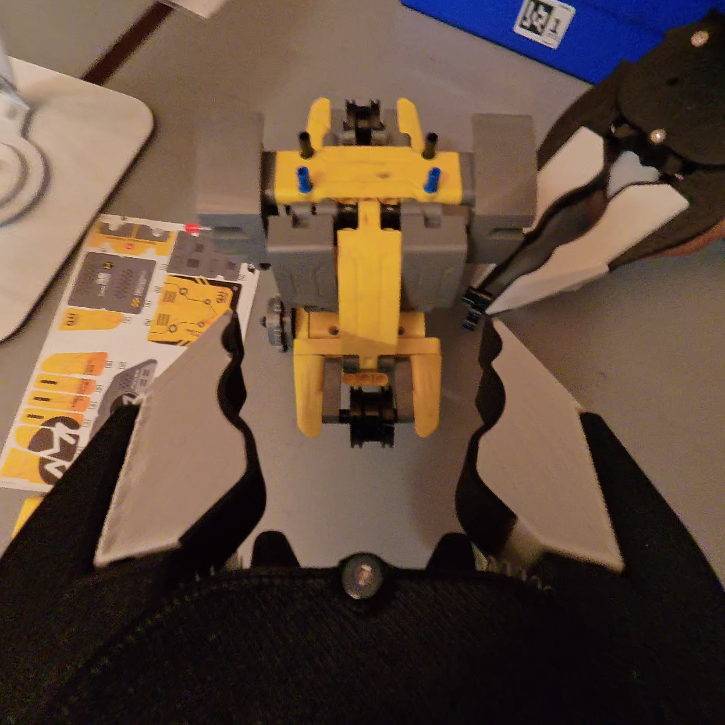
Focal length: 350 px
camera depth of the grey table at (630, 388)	24.4 centimeters.
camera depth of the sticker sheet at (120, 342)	24.0 centimeters.
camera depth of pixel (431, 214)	13.0 centimeters.
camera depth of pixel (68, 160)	26.9 centimeters.
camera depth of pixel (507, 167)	12.7 centimeters.
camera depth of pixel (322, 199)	13.0 centimeters.
